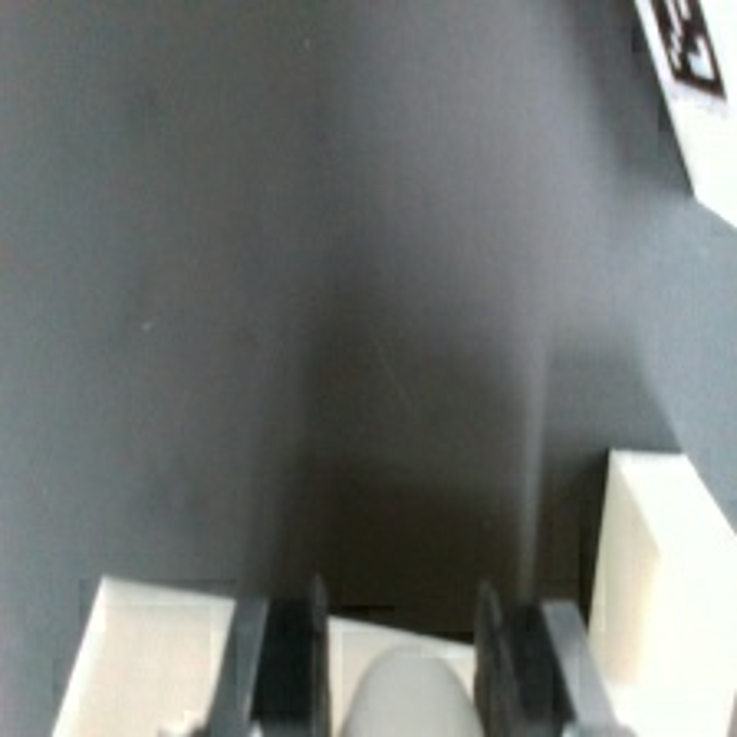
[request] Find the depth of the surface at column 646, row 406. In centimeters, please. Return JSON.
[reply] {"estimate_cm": 13.8}
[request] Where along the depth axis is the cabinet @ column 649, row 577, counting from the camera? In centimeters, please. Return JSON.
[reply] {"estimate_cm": 12.0}
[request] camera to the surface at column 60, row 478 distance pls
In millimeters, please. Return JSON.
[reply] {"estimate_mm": 146}
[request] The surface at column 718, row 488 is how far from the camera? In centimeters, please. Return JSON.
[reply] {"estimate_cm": 14.3}
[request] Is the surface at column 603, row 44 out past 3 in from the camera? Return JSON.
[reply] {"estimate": true}
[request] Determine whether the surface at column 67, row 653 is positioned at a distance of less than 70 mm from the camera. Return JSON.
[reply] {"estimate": false}
